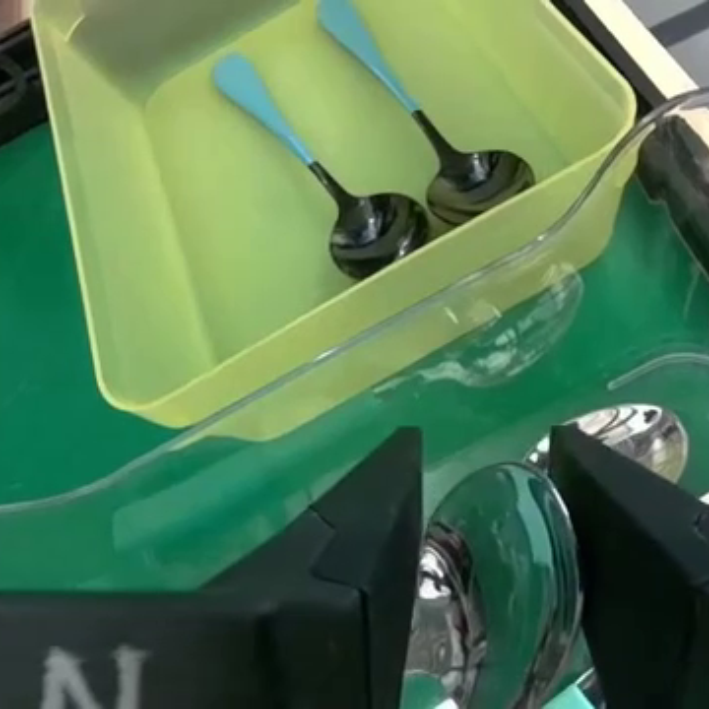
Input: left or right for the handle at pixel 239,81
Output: Left.
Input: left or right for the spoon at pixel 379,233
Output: Left.
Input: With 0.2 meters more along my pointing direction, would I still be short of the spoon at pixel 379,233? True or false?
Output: False.
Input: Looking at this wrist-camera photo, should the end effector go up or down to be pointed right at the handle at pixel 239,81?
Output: Up.
